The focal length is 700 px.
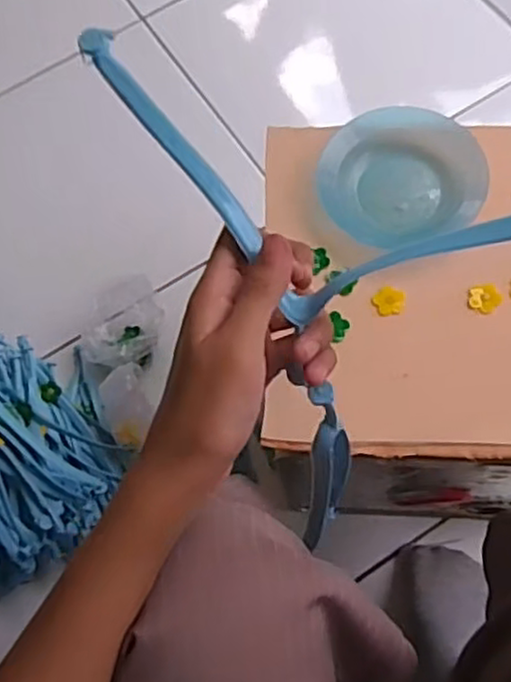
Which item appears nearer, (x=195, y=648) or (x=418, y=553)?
(x=195, y=648)

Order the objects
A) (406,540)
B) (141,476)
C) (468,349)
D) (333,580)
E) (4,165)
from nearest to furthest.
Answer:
1. (141,476)
2. (333,580)
3. (468,349)
4. (406,540)
5. (4,165)

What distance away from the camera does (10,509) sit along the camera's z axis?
0.670 m

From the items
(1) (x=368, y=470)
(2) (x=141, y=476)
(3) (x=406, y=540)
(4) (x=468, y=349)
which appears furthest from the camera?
(3) (x=406, y=540)

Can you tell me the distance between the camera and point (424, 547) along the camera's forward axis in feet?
2.207

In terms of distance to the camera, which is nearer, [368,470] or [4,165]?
[368,470]

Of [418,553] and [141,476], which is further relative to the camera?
[418,553]

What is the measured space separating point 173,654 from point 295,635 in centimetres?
5.1

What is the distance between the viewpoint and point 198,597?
293 millimetres

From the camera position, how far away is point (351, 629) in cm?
32.7

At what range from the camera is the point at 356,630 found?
0.327m

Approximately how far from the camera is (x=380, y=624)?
0.333m

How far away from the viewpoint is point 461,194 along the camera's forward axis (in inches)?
21.24

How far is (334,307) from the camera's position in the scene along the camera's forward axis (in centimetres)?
53.0

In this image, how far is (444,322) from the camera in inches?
20.47

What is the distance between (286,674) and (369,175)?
1.260 ft

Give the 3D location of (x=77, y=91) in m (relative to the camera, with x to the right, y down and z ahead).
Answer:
(-0.246, -0.346, 0.986)

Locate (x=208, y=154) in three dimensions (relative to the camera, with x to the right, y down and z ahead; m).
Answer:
(-0.069, -0.278, 1.050)

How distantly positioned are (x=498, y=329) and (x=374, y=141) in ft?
0.569

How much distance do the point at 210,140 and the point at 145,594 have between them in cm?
85.2

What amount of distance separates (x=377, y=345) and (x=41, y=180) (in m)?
0.595

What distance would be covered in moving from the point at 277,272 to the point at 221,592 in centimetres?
13.7

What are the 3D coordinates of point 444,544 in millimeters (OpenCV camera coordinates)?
(186, 201, 680)
